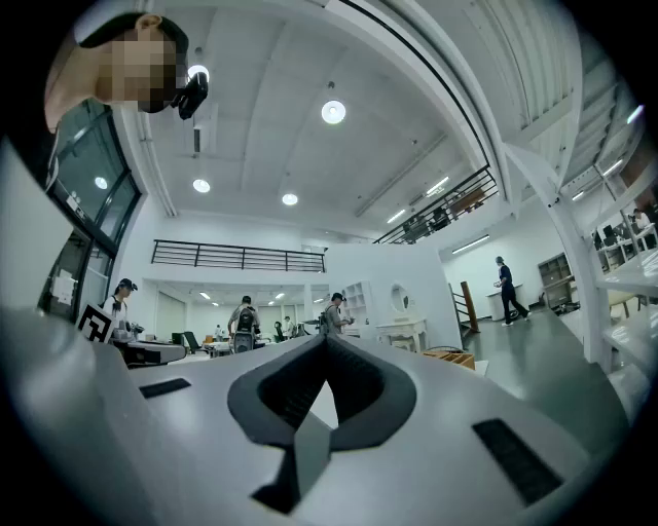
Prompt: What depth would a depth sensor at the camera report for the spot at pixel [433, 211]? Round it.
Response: 4.0 m.

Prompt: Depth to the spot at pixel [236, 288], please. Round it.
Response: 4.4 m.

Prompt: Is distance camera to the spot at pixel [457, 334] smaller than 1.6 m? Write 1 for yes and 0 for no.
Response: 0

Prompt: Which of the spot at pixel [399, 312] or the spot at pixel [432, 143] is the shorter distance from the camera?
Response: The spot at pixel [399, 312].

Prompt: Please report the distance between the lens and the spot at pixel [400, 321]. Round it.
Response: 2.9 m.

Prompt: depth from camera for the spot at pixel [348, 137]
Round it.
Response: 3.8 m.

